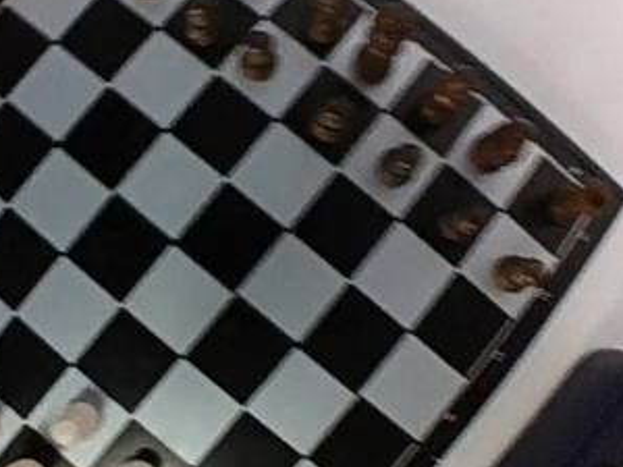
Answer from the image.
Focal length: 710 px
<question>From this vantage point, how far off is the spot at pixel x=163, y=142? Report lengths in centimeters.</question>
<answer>28.1 centimeters</answer>
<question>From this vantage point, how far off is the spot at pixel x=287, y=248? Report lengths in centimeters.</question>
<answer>28.1 centimeters</answer>
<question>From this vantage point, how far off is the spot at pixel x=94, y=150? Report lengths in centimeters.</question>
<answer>27.8 centimeters</answer>
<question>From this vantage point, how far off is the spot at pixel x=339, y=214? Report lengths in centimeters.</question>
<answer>28.4 centimeters</answer>
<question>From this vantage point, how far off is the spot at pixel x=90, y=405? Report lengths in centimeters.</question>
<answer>26.8 centimeters</answer>
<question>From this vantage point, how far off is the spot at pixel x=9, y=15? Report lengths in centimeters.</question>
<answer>28.1 centimeters</answer>
